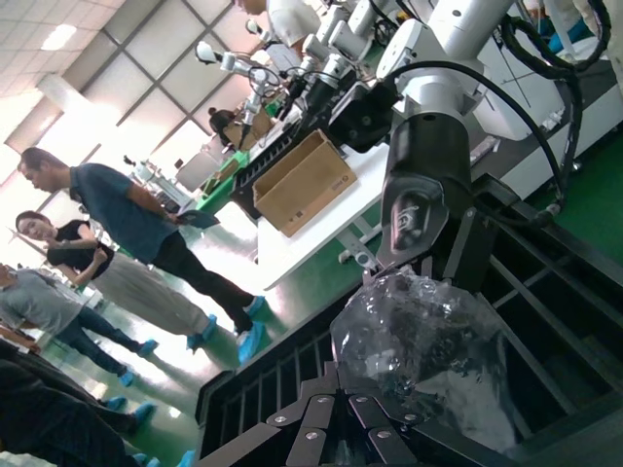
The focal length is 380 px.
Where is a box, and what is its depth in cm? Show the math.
Location: (308, 179)
Opposite edges: (264, 216), (338, 153)
Apparent size = sqrt((338 - 264)**2 + (216 - 153)**2) = 97 px
Real size ~ 29.9 cm
Depth = focal length * real size / apparent size = 380 * 29.9 / 97 = 117.1 cm
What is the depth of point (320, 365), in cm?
55.5
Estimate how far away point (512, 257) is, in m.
0.459
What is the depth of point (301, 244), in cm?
114.5
